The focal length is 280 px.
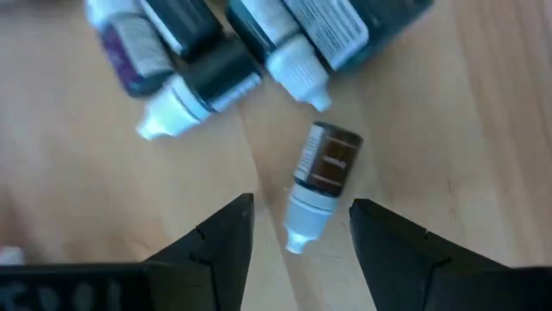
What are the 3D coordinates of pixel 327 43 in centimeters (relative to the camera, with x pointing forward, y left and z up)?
(8.4, -1.5, 3.4)

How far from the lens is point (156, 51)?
0.302ft

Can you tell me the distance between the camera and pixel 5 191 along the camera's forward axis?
0.11 metres

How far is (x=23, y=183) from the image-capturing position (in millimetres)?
111

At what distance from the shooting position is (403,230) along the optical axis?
0.08 meters

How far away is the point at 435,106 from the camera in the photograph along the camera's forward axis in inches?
4.24

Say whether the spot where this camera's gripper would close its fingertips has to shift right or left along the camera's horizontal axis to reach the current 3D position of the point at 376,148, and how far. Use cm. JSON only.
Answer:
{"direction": "right", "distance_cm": 2.8}

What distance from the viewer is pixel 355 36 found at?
0.08 metres

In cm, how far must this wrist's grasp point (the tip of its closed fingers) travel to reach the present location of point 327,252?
2.2

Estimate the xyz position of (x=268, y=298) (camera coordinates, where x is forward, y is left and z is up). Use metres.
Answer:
(0.115, 0.004, -0.058)

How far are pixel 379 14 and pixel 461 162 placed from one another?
0.07 metres

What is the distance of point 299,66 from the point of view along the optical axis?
0.09 metres

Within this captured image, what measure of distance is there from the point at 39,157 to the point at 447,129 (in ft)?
0.53

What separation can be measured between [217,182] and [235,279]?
0.04m

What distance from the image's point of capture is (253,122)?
10.9 cm

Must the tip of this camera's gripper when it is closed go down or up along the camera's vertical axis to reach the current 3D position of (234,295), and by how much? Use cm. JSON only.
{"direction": "down", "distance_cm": 1.9}

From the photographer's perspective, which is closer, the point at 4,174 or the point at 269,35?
the point at 269,35

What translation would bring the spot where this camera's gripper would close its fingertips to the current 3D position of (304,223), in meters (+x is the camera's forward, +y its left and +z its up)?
(-0.012, 0.001, -0.004)

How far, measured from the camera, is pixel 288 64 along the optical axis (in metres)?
0.09

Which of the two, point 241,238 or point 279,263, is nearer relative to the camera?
point 241,238

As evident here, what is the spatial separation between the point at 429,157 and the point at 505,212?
1.54 inches

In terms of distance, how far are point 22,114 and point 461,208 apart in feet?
0.58

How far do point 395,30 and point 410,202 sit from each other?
0.217 ft

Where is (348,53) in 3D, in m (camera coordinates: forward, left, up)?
(0.082, -0.021, 0.030)
